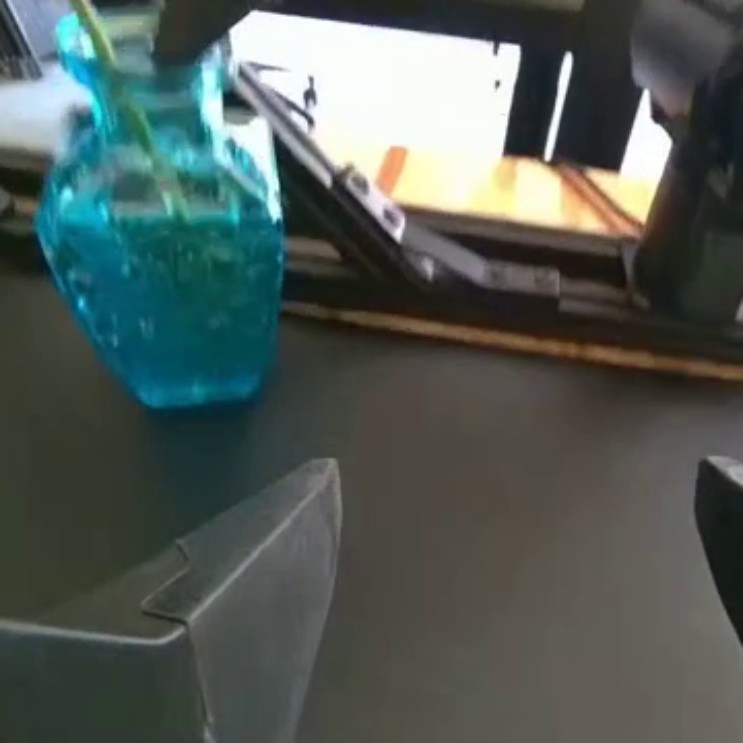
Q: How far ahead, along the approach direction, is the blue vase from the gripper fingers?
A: 10.4 cm.
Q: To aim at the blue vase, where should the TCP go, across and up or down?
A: Left 10.1 cm; up 3.2 cm.
